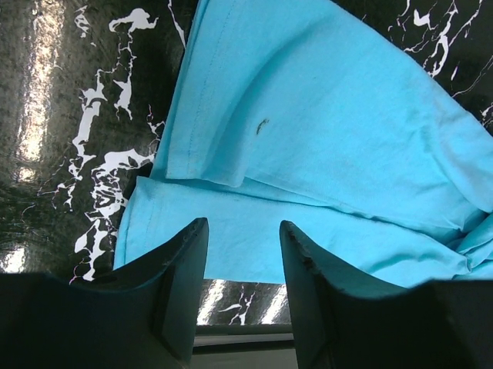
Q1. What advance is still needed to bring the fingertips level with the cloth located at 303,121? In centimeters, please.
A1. 8.7 centimeters

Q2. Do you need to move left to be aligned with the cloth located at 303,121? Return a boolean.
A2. false

